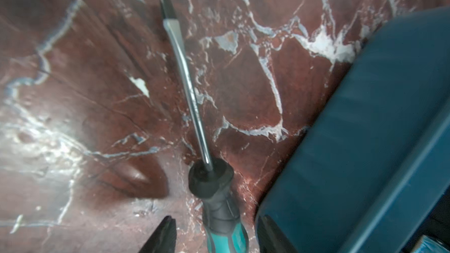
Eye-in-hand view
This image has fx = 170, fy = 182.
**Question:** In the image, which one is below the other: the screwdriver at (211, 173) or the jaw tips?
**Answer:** The jaw tips appear below the screwdriver at (211, 173) in the image.

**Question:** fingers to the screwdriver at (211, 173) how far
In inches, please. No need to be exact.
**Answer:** My estimate: 1 in.

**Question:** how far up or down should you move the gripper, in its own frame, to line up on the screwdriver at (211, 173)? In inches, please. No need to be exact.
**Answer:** Move the gripper 1 in up.

